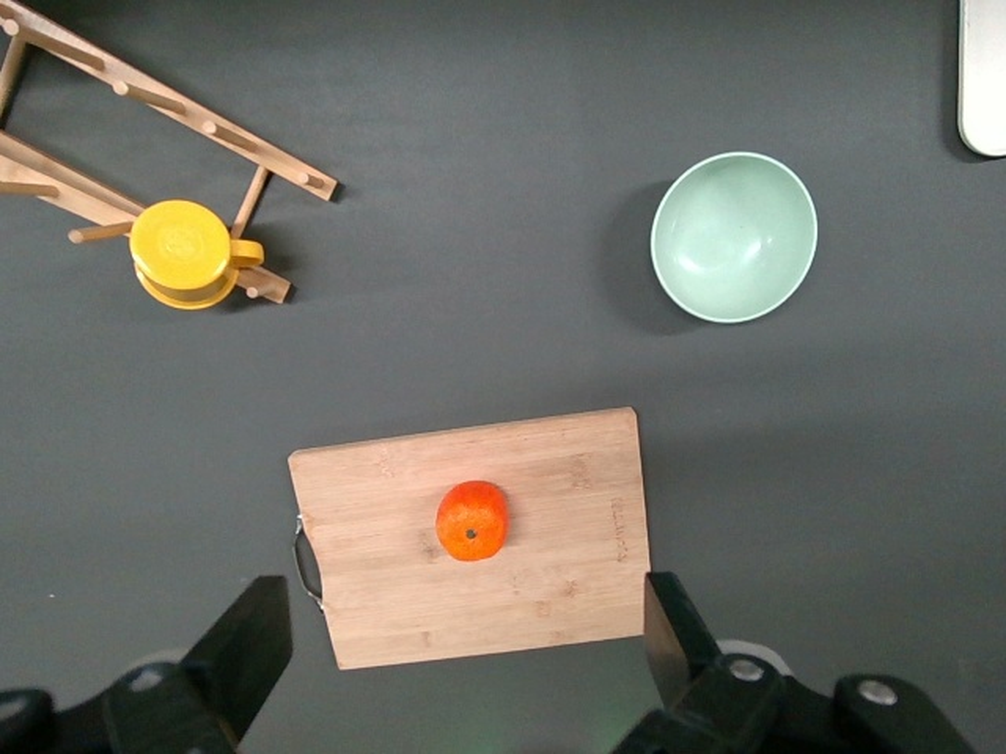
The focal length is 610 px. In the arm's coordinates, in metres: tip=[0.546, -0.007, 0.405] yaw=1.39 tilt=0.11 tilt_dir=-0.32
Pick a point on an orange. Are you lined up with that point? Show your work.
Orange: pixel (473, 519)
Going straight down, the gripper lands at: (503, 361)
Gap right in the picture ~ -0.027 m
Gap up in the picture ~ -0.128 m
Picture right, in the arm's axes = (cos(yaw), sin(yaw)) = (cos(1.39), sin(1.39)) = (0.180, 0.984)
Picture up, in the arm's axes = (-sin(yaw), cos(yaw)) = (-0.984, 0.180)
Move = gap right * picture right + gap up * picture up = -0.027 * (0.180, 0.984) + (-0.128) * (-0.984, 0.180) = (0.121, -0.050) m
Target = tip + move = (0.546, -0.007) + (0.121, -0.050) = (0.667, -0.057) m
Length of the move = sqrt(0.121**2 + (-0.050)**2) = 0.131 m
Lined up (within 0.02 m)? 0.131 >= 0.02, so no
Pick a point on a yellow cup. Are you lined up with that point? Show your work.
Yellow cup: pixel (186, 258)
Going straight down, the gripper lands at: (503, 361)
Gap right in the picture ~ -0.228 m
Gap up in the picture ~ 0.100 m
Picture right, in the arm's axes = (cos(yaw), sin(yaw)) = (cos(1.39), sin(1.39)) = (0.180, 0.984)
Picture up, in the arm's axes = (-sin(yaw), cos(yaw)) = (-0.984, 0.180)
Move = gap right * picture right + gap up * picture up = -0.228 * (0.180, 0.984) + 0.100 * (-0.984, 0.180) = (-0.139, -0.206) m
Target = tip + move = (0.546, -0.007) + (-0.139, -0.206) = (0.407, -0.213) m
Length of the move = sqrt((-0.139)**2 + (-0.206)**2) = 0.249 m
Lined up (within 0.02 m)? 0.249 >= 0.02, so no
